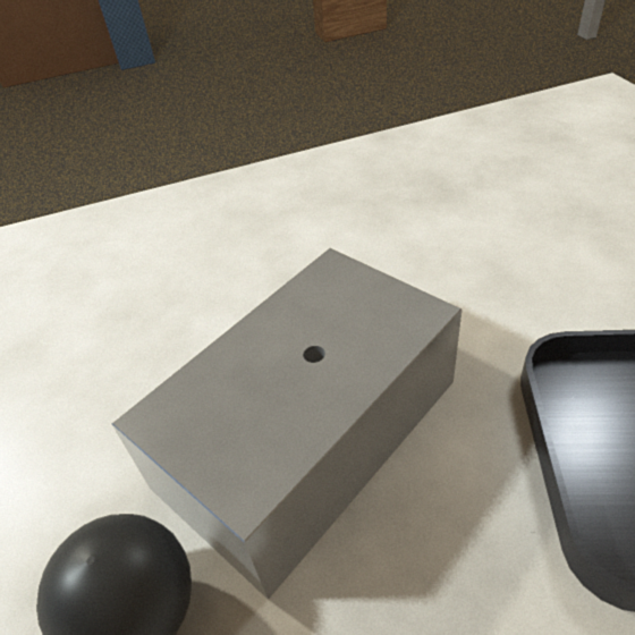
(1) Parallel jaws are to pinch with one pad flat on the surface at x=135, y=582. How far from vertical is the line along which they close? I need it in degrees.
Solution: 37°
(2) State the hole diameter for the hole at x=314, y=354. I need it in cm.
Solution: 1.0 cm
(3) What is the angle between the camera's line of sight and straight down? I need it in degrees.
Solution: 45°
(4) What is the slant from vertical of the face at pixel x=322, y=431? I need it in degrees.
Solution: 90°
